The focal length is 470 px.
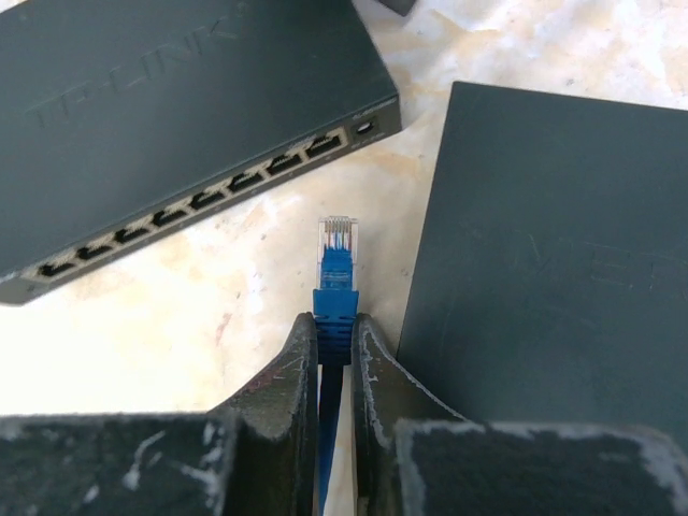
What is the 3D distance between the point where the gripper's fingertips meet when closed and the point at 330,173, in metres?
0.055

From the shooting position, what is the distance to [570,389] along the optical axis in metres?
0.117

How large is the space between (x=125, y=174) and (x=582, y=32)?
0.166 meters

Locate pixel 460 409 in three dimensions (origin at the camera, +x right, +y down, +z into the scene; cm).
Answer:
(3.0, 3.9, 12.0)

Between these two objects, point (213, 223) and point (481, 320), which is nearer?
point (481, 320)

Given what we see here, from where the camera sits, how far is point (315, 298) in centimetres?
13.4

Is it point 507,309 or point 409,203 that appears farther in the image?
point 409,203

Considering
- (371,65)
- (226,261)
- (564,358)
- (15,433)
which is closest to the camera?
(15,433)

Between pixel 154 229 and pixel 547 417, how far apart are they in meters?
0.136

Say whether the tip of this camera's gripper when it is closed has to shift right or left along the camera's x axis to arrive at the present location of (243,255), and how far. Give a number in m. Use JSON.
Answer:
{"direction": "left", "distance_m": 0.035}

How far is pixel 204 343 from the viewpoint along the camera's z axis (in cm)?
16.1

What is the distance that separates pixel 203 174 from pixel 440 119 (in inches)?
3.30

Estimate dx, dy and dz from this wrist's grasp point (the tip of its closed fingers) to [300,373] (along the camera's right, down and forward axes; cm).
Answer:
(-0.8, 0.2, -5.4)

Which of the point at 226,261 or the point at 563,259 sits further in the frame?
the point at 226,261

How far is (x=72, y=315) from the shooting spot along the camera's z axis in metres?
0.171

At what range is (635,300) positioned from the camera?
4.70 inches

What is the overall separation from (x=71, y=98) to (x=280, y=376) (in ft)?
0.434

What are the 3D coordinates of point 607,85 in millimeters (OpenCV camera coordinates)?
(92, -60, 159)

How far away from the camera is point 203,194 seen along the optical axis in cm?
15.9

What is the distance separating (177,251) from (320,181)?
0.190 ft

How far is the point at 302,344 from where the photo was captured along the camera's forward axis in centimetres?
11.3

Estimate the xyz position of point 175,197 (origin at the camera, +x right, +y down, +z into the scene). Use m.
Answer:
(-0.053, -0.019, 0.148)

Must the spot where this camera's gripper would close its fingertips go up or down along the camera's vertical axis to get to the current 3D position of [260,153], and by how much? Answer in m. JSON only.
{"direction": "up", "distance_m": 0.054}

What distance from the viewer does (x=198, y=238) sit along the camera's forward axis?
170mm

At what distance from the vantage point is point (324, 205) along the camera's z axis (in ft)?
0.543

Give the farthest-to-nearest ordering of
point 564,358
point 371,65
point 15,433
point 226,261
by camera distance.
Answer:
point 226,261 > point 371,65 > point 564,358 > point 15,433
